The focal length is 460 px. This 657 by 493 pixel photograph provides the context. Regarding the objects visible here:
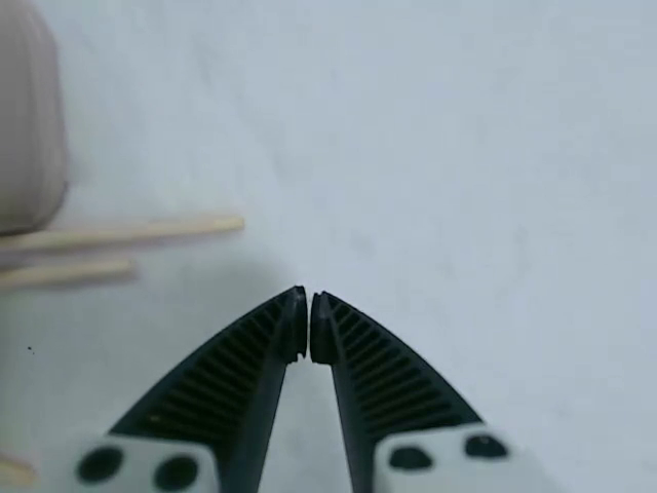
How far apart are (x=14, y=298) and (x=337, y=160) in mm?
118

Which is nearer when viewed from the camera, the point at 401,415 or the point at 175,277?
the point at 401,415

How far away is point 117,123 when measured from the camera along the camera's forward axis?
0.495 feet

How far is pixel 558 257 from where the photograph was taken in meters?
0.15

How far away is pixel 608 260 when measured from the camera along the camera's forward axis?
155 mm

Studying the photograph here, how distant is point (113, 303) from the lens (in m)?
0.16

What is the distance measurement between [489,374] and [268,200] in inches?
3.76

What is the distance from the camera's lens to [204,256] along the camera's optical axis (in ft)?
0.51

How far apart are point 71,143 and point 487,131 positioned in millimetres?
135

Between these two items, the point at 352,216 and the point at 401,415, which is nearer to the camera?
the point at 401,415

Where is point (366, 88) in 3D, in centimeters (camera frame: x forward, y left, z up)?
(14.9, -0.9, 5.1)

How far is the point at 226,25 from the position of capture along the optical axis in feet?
0.48

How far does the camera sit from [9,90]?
131mm

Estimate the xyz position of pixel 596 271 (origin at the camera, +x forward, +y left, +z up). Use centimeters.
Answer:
(15.6, -8.6, -0.8)

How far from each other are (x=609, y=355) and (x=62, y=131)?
0.645 ft

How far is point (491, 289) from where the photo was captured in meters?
0.16

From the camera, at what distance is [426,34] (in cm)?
14.7

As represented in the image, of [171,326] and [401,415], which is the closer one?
[401,415]

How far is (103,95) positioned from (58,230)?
0.154ft

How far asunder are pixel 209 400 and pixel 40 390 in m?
0.10

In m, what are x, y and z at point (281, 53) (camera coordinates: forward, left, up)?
(0.148, 0.019, 0.062)
